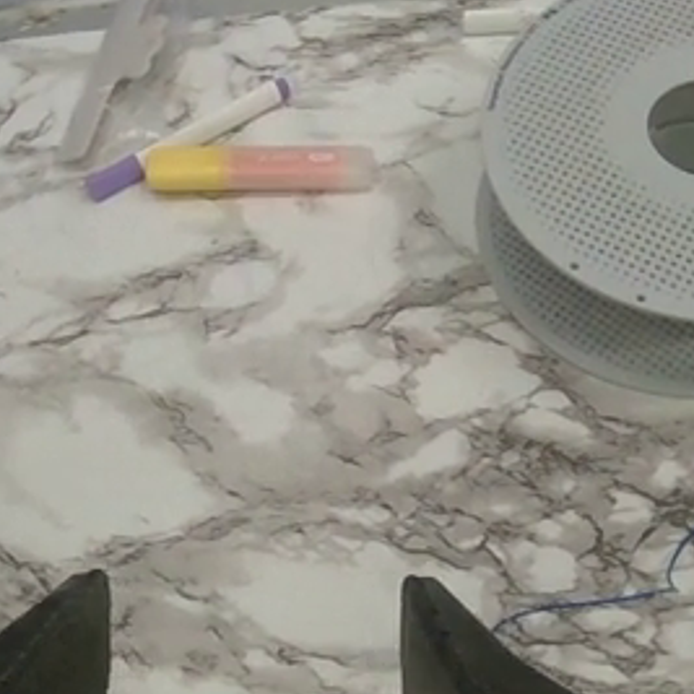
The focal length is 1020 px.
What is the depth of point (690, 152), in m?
0.457
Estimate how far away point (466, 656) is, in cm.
10.7
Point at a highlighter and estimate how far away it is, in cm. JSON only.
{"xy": [178, 170], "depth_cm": 52.9}
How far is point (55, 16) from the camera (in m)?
0.627
